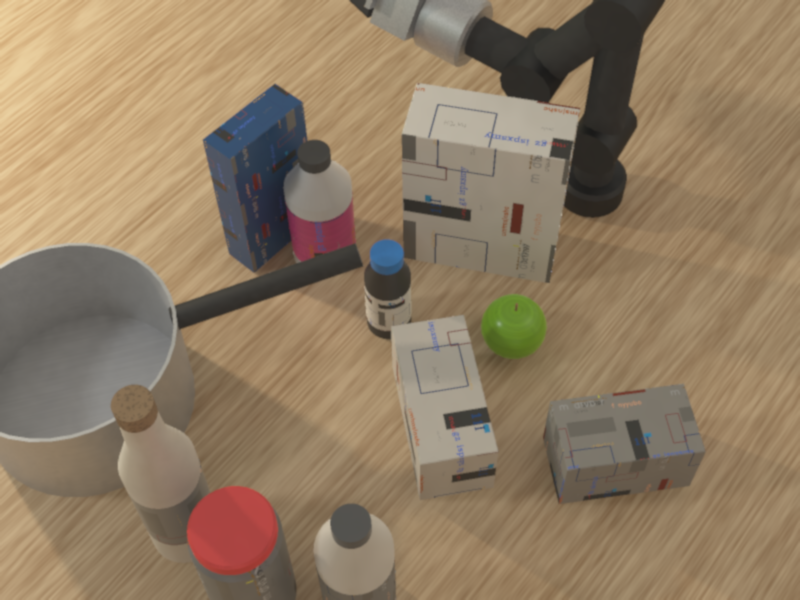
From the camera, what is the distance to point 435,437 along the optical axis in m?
0.961

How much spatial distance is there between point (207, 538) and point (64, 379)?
31.6 cm

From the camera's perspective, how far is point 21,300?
1.057 m

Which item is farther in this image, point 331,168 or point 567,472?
point 331,168

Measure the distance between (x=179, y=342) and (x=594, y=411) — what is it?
1.192 feet

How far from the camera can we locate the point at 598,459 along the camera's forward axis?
95.2 cm

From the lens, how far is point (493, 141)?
0.995 metres

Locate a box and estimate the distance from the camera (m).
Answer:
[256,173], 1.047 m

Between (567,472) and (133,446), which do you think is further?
(567,472)

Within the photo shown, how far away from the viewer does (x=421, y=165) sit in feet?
3.379

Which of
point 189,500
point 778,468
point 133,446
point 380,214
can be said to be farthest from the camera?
point 380,214

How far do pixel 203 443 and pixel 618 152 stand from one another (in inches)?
18.98

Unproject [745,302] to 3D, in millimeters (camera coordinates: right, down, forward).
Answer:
(340, 2, 1121)

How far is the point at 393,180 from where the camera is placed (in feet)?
3.979

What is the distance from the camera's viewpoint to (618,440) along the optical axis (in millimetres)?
961

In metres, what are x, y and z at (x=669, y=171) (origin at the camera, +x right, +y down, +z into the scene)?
(0.288, -0.137, 1.215)

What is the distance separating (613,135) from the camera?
3.594ft

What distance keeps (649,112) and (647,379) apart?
0.343m
